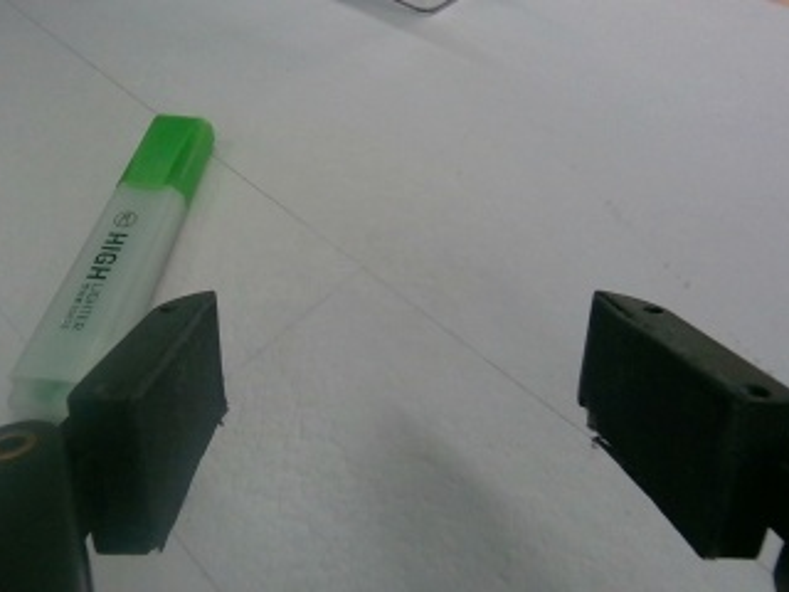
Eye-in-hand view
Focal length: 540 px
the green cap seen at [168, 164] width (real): 1 inch.
